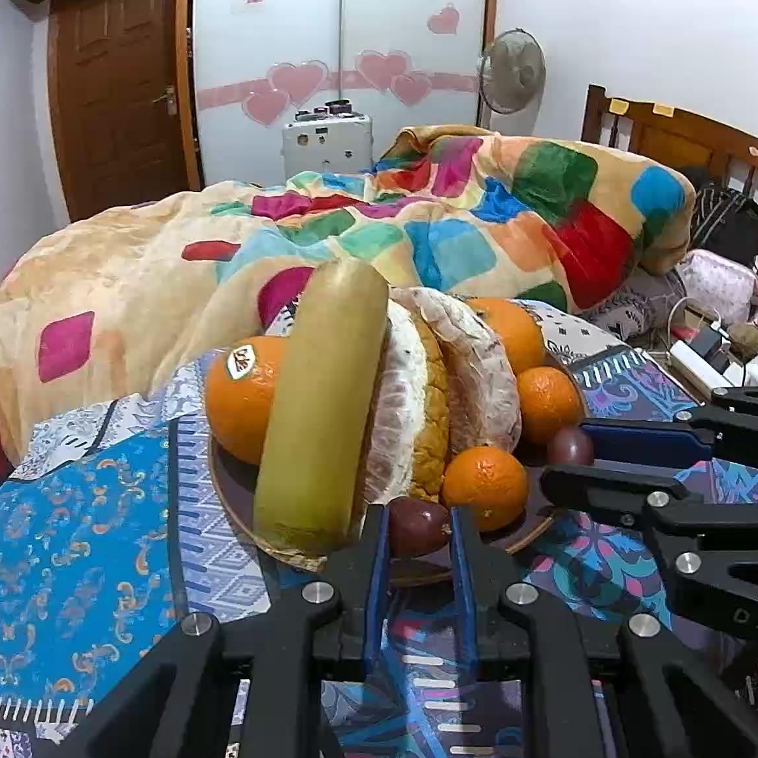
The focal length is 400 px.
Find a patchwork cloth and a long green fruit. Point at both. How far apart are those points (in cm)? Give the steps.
Patchwork cloth: at (125, 295), depth ~ 36.7 cm
Long green fruit: at (329, 372), depth ~ 13.3 cm
Difference across the image ~ 34.6 cm
Depth difference = 36.7 - 13.3 = 23.4 cm
Straight-line distance = sqrt(difference across the image**2 + depth difference**2) = sqrt(34.6**2 + 23.4**2) = 41.8 cm
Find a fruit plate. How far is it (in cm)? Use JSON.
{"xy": [234, 478], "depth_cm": 17.0}
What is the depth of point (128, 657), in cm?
11.4
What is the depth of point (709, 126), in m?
0.767
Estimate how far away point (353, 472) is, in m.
0.137
